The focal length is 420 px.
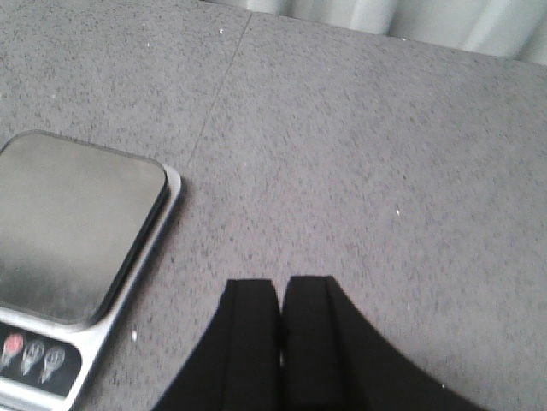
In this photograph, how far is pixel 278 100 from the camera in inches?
17.43

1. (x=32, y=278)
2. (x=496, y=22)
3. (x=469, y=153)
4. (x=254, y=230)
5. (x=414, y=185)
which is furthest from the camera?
(x=496, y=22)

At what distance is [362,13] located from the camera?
50.9 cm

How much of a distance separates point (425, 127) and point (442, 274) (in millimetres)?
163

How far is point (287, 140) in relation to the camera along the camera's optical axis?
0.413 m

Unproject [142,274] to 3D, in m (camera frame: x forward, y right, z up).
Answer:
(0.327, -0.099, -0.061)

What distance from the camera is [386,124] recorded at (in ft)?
1.425

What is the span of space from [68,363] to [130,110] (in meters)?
0.243

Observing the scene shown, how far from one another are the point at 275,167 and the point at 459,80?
248 millimetres

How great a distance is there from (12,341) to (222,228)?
0.537 feet

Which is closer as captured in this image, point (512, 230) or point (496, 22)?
point (512, 230)

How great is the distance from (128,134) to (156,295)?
0.166m

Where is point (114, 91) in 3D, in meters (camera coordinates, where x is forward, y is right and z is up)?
(0.433, -0.159, 0.106)

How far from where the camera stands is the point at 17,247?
0.964 feet

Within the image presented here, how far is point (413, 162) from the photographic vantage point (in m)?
0.408

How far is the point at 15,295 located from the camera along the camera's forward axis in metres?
0.276

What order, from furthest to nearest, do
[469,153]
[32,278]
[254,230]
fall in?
[469,153] → [254,230] → [32,278]

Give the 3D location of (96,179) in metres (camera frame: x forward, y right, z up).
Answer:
(0.328, -0.135, 0.013)

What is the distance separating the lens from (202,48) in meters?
0.478

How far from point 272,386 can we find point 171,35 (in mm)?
482

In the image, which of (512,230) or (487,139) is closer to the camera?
(512,230)

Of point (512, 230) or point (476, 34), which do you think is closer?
point (512, 230)

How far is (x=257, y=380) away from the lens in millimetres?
72
